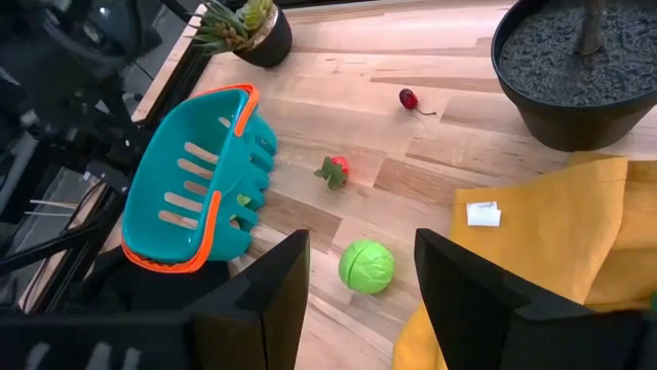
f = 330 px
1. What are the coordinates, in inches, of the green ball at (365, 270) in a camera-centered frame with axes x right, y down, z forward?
1.1, 3.0, 11.7
